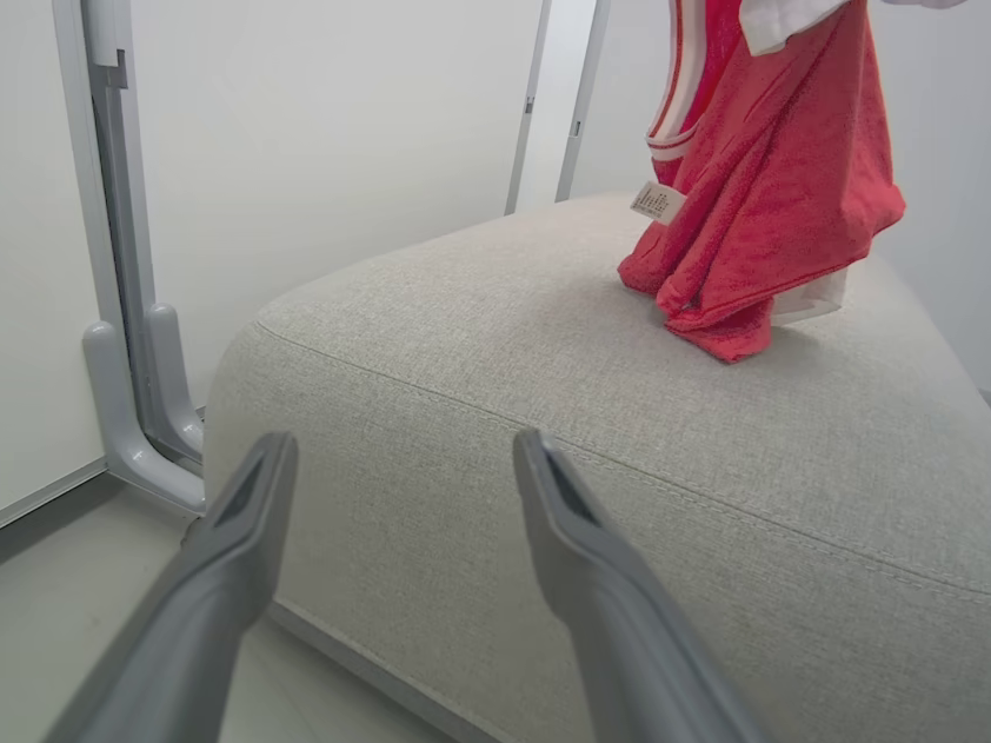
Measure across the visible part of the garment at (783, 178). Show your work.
Physical span ≈ 15.2 cm
Opposite edges: (653, 153), (903, 202)
Span in the image = √((903 - 653)² + (202 - 153)²) = 255 px
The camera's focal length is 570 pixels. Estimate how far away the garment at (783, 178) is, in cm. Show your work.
Depth = focal length × physical span / span in the image = 570 × 15.2 / 255 = 34.0 cm
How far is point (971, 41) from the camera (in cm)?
90.4
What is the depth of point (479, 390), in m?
0.343
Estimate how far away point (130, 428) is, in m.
0.678
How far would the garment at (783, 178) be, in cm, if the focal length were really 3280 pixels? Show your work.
Depth = focal length × physical span / span in the image = 3280 × 15.2 / 255 = 195.5 cm
